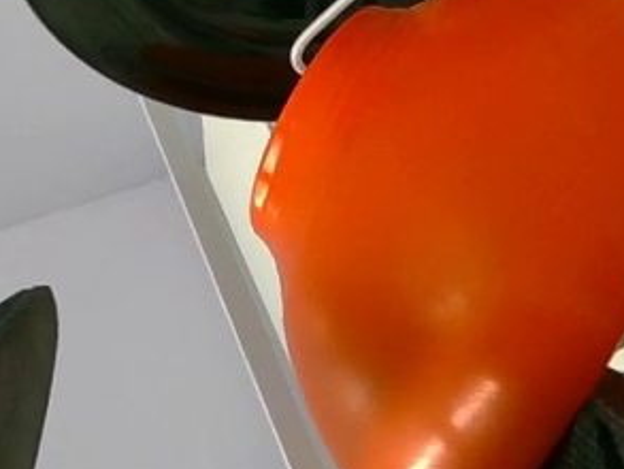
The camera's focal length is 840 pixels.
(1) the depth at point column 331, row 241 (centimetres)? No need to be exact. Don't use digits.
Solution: Twelve centimetres.
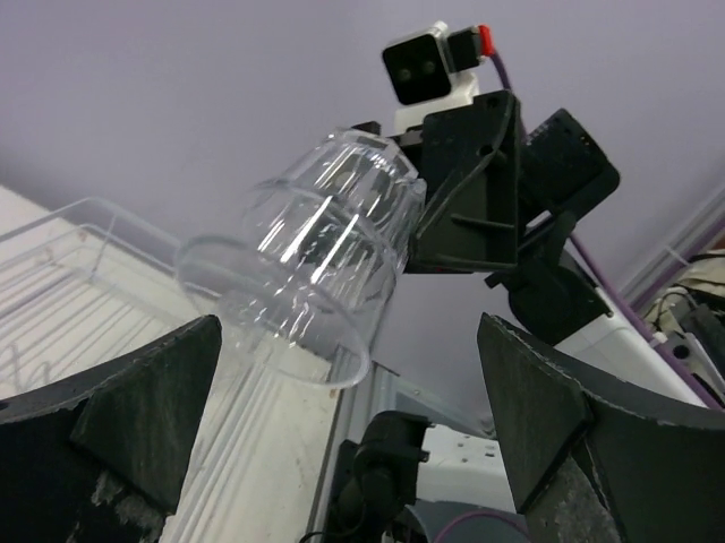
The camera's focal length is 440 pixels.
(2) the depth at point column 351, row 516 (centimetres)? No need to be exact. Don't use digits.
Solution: Forty-six centimetres.
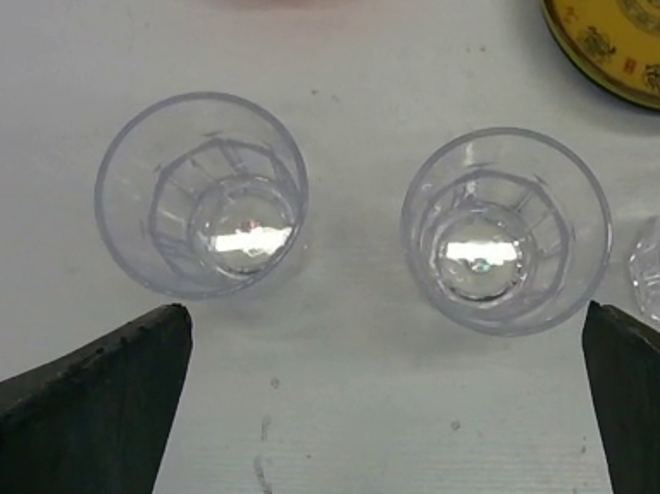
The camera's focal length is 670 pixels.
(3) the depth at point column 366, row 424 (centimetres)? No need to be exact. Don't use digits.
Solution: Thirty-four centimetres.
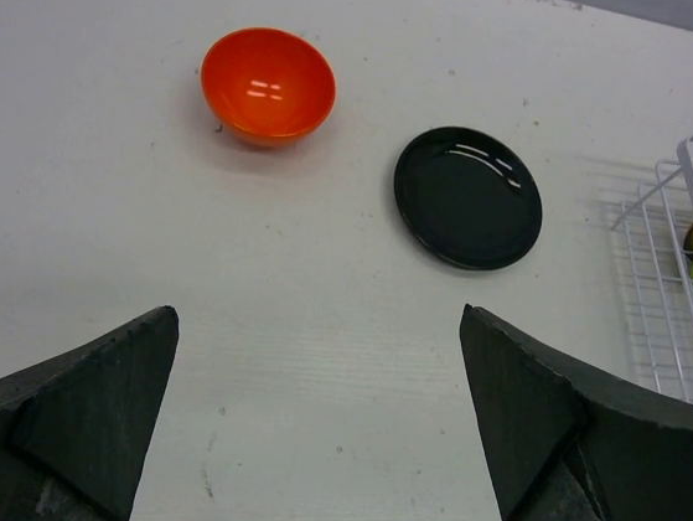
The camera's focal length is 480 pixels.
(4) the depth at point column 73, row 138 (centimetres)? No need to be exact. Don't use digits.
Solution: Forty centimetres.
